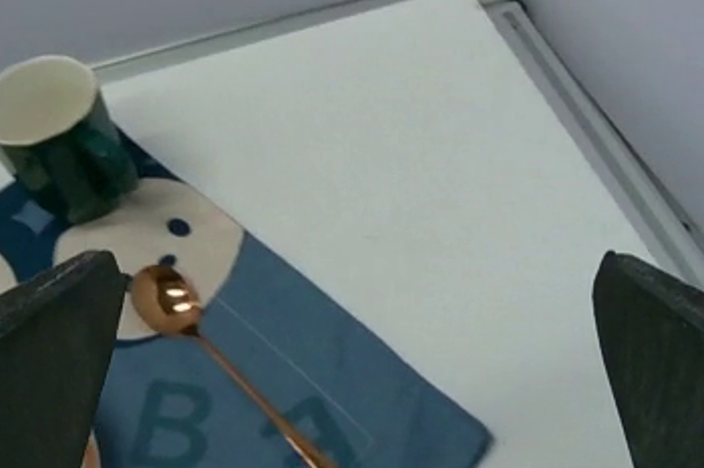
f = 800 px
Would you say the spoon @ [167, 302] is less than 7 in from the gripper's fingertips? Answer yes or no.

no

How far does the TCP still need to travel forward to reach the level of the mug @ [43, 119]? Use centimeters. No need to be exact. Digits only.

29

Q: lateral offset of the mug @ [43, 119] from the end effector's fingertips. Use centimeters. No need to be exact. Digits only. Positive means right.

-21

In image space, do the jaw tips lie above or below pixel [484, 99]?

below

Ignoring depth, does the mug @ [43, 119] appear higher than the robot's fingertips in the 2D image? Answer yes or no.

yes

